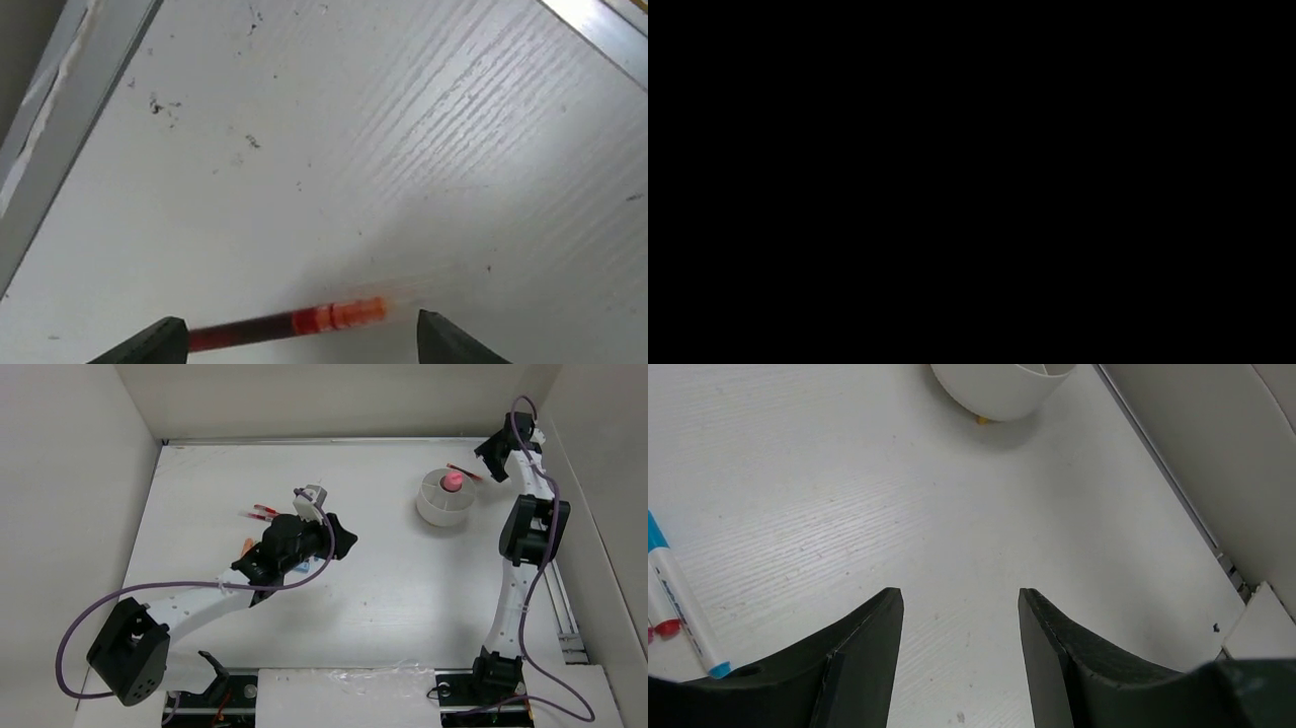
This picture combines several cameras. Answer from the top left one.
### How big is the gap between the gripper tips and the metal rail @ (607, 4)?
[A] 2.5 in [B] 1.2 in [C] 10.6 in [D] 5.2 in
D

